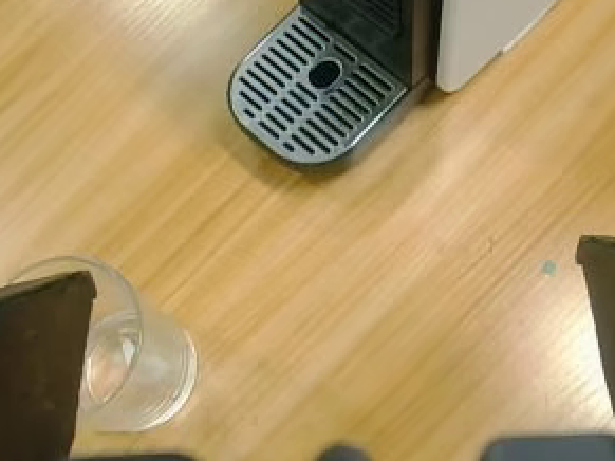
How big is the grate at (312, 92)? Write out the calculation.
True size: about 7.3 cm
Opposite edges: (270, 146), (351, 44)
Size in the image = sqrt((351 - 270)^2 + (146 - 44)^2) = 130 px
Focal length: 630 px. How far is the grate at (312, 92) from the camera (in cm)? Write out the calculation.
Distance from the camera = focal length * true size / size in the image = 630 * 7.3 / 130 = 35.4 cm
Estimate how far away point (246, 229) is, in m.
0.35
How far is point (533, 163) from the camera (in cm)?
34.5
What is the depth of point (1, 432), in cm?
8.8
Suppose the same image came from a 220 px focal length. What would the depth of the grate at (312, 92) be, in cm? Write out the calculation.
Distance from the camera = focal length * true size / size in the image = 220 * 7.3 / 130 = 12.4 cm
